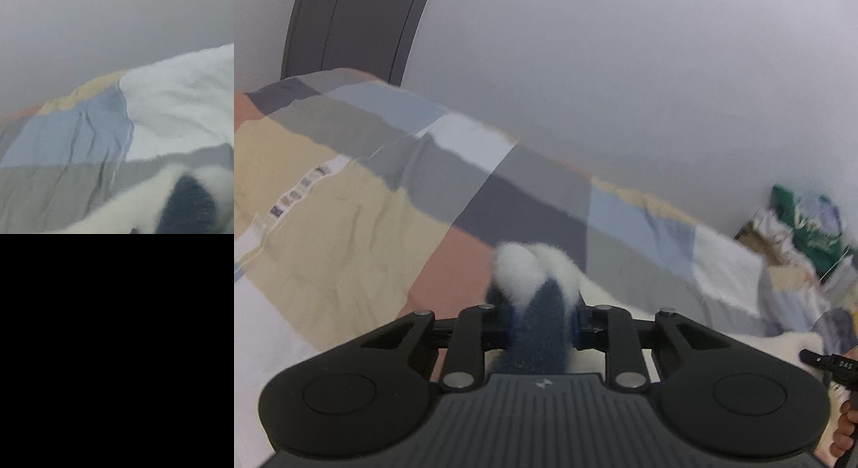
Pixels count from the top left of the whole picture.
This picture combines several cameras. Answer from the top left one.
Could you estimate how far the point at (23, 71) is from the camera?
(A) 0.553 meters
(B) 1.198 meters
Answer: (B) 1.198 meters
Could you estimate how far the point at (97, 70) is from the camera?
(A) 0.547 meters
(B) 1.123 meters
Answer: (B) 1.123 meters
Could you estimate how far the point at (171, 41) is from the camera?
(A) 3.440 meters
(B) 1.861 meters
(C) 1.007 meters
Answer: (C) 1.007 meters
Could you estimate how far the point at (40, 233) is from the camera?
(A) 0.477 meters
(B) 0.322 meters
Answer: (B) 0.322 meters
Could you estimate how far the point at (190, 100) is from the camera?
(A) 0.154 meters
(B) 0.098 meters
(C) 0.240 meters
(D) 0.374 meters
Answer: (D) 0.374 meters
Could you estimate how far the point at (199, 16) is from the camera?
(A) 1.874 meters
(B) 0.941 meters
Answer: (B) 0.941 meters
